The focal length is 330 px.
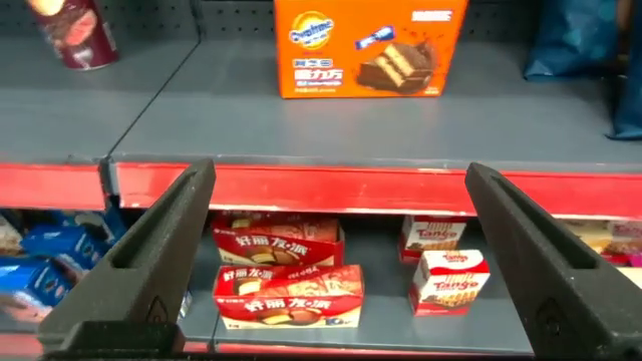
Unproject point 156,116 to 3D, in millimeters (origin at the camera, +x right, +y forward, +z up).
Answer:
(-164, 325, 61)

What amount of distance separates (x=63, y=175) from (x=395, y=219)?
0.595 m

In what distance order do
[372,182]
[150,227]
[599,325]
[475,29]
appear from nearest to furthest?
1. [599,325]
2. [150,227]
3. [372,182]
4. [475,29]

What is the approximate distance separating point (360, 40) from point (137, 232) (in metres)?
0.283

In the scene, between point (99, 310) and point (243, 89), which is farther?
point (243, 89)

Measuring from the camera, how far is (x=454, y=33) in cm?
31.2

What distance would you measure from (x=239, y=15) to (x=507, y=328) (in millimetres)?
671

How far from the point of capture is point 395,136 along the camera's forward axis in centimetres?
30.2

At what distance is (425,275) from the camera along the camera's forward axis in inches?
20.36

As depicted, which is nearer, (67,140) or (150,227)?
(150,227)

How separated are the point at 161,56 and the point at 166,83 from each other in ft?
0.276

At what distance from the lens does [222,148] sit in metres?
0.285

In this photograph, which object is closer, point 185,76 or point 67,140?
point 67,140

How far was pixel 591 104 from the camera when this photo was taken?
0.343 m

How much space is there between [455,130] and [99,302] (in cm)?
30.9

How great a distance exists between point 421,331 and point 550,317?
0.546m

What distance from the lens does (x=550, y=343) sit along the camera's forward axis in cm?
7.7

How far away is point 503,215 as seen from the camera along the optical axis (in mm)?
97

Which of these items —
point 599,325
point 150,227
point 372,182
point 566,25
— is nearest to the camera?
point 599,325

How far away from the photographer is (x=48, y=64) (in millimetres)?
427

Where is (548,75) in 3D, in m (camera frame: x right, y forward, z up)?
(0.280, 0.395, 0.125)

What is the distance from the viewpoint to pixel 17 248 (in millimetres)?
503

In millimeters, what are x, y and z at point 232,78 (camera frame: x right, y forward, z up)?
(-104, 385, 117)
